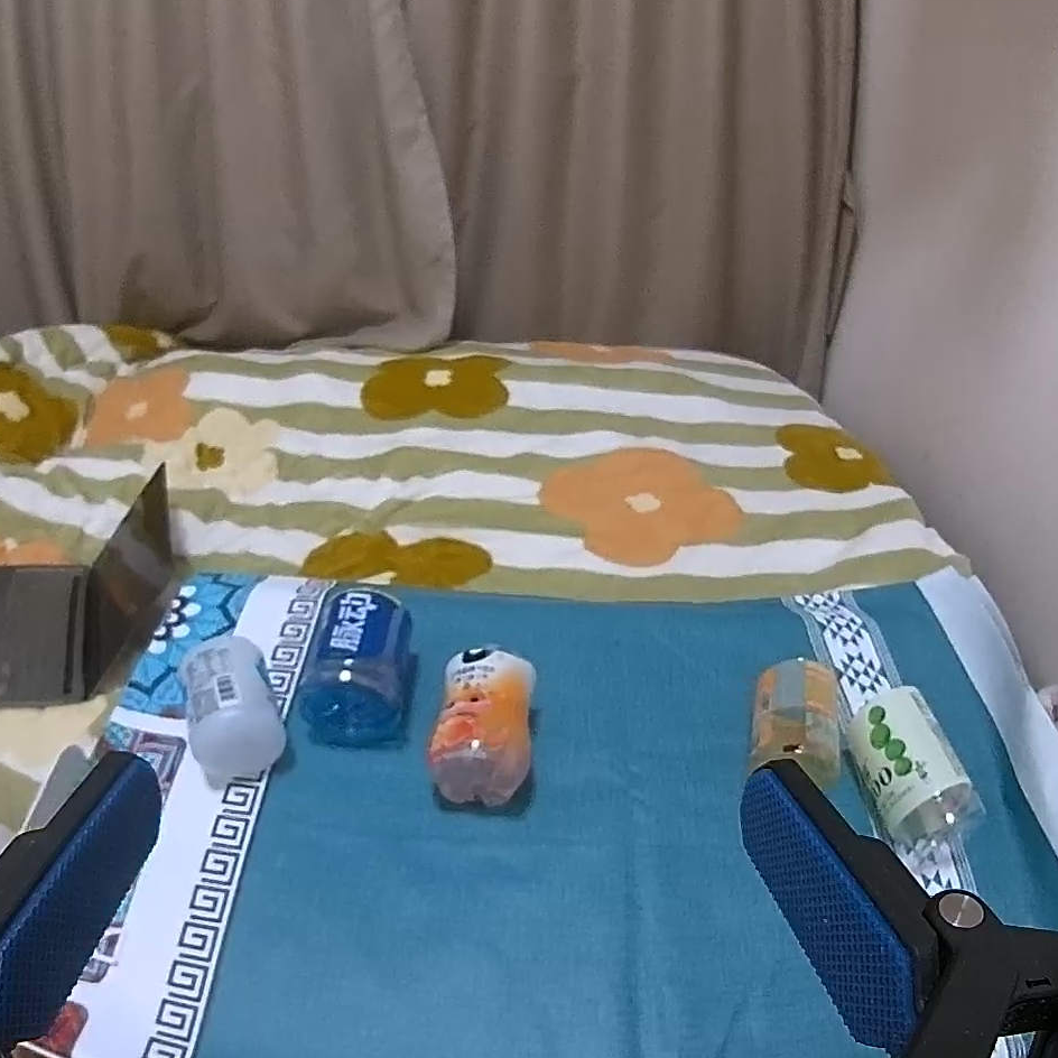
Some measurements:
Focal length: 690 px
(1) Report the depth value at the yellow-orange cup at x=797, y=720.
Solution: That's 0.366 m.
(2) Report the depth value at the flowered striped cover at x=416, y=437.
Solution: That's 1.085 m.
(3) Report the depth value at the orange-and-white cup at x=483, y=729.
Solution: That's 0.370 m.
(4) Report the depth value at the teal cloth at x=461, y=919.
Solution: That's 0.336 m.
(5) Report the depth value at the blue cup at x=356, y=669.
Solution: That's 0.403 m.
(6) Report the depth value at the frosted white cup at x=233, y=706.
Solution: That's 0.380 m.
